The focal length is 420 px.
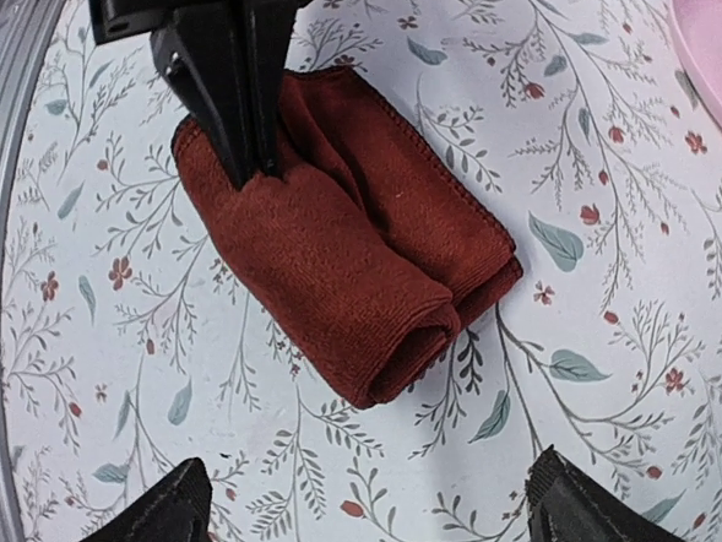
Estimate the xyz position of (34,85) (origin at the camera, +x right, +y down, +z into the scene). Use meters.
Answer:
(-0.287, -0.162, 0.264)

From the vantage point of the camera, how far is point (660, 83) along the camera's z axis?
19.9 centimetres

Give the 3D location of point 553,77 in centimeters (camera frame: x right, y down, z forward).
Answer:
(11.1, -11.2, 20.7)

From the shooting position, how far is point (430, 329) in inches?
5.94

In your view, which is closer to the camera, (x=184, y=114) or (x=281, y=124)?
(x=281, y=124)

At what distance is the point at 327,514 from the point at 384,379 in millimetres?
82

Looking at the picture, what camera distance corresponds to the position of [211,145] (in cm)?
16.4

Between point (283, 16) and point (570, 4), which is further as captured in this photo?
point (570, 4)

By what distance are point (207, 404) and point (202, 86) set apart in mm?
145

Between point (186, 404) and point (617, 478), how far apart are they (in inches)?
8.53

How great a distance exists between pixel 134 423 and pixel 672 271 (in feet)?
0.97

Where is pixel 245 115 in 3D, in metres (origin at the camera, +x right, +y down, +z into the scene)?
(-0.043, -0.058, 0.146)

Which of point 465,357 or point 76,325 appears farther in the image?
point 76,325

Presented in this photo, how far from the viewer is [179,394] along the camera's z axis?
193 millimetres

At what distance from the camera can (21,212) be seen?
234 mm

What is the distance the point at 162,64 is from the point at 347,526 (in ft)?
0.74

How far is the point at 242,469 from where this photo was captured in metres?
0.18

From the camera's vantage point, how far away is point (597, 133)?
0.20 metres

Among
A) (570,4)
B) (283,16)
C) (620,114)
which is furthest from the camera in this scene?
(570,4)

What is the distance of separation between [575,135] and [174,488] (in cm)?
23.2

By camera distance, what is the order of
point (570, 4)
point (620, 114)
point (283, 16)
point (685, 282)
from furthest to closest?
point (570, 4) → point (620, 114) → point (685, 282) → point (283, 16)

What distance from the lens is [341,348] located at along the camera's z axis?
0.460 ft

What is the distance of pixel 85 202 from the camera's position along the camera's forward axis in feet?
0.74
